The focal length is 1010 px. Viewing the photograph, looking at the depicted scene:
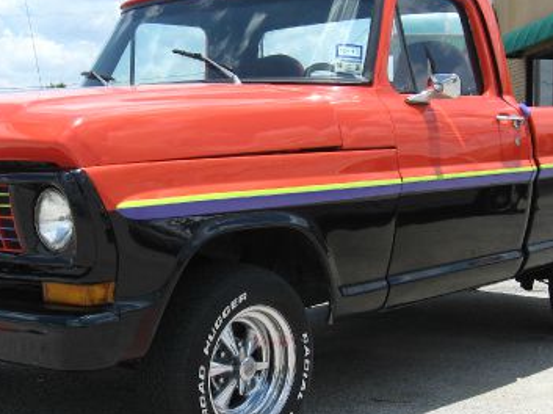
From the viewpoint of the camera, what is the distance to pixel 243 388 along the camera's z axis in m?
4.09

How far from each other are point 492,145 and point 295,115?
5.05ft

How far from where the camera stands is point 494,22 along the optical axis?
5.66 m

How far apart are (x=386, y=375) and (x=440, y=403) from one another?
612 mm

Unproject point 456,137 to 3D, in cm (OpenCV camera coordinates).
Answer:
(87, -34, 498)

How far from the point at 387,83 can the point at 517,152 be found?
3.58ft

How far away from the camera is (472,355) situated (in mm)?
6072

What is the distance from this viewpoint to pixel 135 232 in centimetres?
346

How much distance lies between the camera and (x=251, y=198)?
3869mm

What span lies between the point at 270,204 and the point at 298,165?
0.24m

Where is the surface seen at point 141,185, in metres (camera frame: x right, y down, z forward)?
(-0.47, -0.07, 3.49)

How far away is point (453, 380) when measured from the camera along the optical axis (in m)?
5.46

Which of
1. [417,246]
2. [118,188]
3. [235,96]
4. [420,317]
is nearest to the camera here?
[118,188]

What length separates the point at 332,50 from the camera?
468 centimetres

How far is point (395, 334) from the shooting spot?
665 cm

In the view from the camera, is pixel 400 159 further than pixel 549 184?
No

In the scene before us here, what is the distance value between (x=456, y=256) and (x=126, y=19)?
2178 mm

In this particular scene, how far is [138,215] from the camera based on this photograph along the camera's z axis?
3.46m

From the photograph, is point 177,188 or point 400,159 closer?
point 177,188

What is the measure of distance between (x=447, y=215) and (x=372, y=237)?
0.61 m

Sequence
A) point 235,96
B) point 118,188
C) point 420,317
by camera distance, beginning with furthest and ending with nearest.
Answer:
point 420,317, point 235,96, point 118,188

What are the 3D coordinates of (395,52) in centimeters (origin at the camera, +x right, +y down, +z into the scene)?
(55, -72, 480)

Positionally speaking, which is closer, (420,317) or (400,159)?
(400,159)
